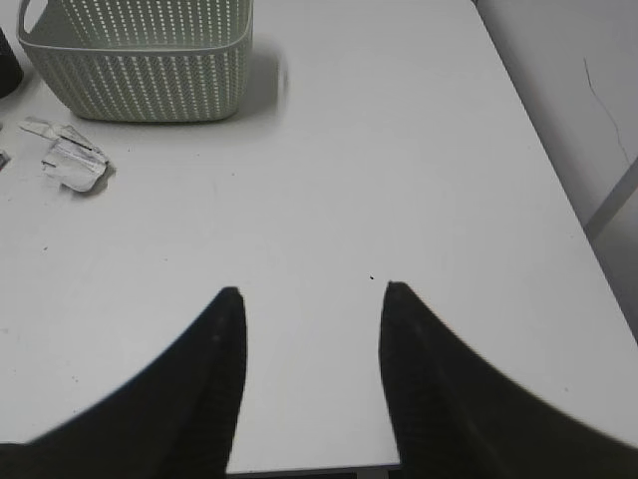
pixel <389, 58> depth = 0.576 m
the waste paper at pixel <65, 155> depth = 0.437 m
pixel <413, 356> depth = 0.093 m
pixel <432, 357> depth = 0.086 m
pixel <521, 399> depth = 0.074 m
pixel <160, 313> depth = 0.364 m
